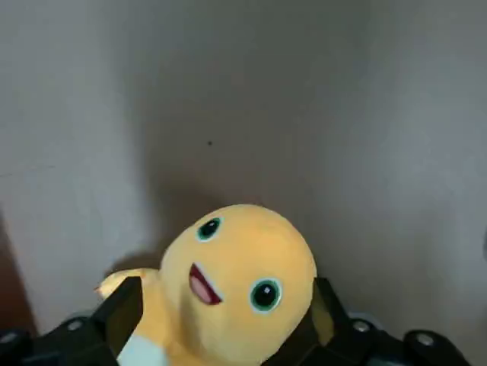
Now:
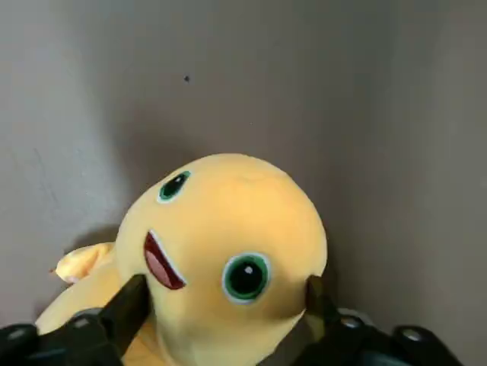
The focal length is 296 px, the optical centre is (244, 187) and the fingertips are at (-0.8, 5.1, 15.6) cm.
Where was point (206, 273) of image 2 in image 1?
[237, 293]
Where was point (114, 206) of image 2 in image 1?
[148, 236]
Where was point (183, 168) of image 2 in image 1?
[212, 215]
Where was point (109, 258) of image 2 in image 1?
[148, 280]
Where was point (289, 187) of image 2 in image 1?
[292, 232]
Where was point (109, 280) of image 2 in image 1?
[152, 297]
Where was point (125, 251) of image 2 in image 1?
[172, 276]
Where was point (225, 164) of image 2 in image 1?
[248, 214]
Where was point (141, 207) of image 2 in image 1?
[182, 243]
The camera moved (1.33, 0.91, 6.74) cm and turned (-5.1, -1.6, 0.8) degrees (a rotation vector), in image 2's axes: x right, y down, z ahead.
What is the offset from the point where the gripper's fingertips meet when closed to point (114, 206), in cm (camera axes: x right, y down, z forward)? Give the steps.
In image 1: (148, 236)
Lens distortion: small
Without the rotation = (148, 236) rotated by (5.1, 1.6, -0.8) degrees = (159, 210)
Parallax in x = 159 - 114 = 45 px
Pixels from centre = 159 - 244 = -85 px
Depth = (focal length · move right - pixels from centre · move ahead) / parallax = (296 · 1.33 - (-85) · 6.74) / 45 = (393.68 - (-572.9)) / 45 = 966.58 / 45 = 21.5 cm
Right of the camera = (x - centre x) · depth / focal length = (114 - 244) · 21.5 / 296 = -9.4 cm
Down from the camera = (y - centre y) · depth / focal length = (206 - 187) · 21.5 / 296 = 1.4 cm
Offset = (right, down, depth) - fingertips = (-9.4, 1.4, 21.5) - (-0.8, 5.1, 15.6) = (-8.6, -3.7, 5.9) cm
Between the fingers? no
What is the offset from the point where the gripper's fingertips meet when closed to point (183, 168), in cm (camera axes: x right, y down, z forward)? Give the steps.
In image 1: (212, 215)
Lens distortion: small
Without the rotation = (212, 215) rotated by (5.1, 1.6, -0.8) degrees = (221, 189)
Parallax in x = 221 - 183 = 38 px
Pixels from centre = 221 - 244 = -23 px
Depth = (focal length · move right - pixels from centre · move ahead) / parallax = (296 · 1.33 - (-23) · 6.74) / 38 = (393.68 - (-155.02)) / 38 = 548.7 / 38 = 14.4 cm
Right of the camera = (x - centre x) · depth / focal length = (183 - 244) · 14.4 / 296 = -3.0 cm
Down from the camera = (y - centre y) · depth / focal length = (168 - 187) · 14.4 / 296 = -0.9 cm
Offset = (right, down, depth) - fingertips = (-3.0, -0.9, 14.4) - (-0.8, 5.1, 15.6) = (-2.2, -6.0, -1.2) cm
Between the fingers? no
